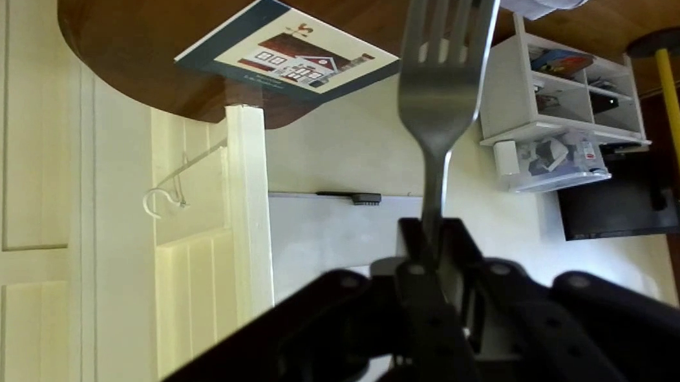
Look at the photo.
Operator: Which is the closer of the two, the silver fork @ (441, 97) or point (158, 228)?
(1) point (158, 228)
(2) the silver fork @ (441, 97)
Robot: 2
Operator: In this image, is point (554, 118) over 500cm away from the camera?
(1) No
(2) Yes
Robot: 1
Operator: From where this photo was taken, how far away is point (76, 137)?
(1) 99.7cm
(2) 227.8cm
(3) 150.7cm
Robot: 3
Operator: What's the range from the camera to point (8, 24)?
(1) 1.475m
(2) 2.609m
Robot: 1
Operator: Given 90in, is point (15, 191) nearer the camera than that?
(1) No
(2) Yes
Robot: 2
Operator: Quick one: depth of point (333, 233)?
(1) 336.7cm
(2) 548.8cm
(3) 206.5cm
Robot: 3
